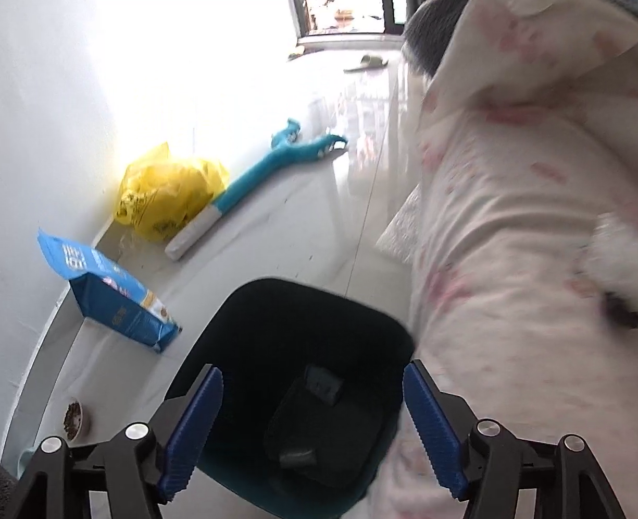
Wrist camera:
[request] Is it the case that point (115, 366) is closer to the camera than point (320, 89)?
[reply] yes
[request] Is the distance from the camera to point (254, 367) greater than the distance to point (335, 97)?
[reply] no
[request] distance from camera to point (376, 53)? Use centimetres.
[reply] 161 centimeters
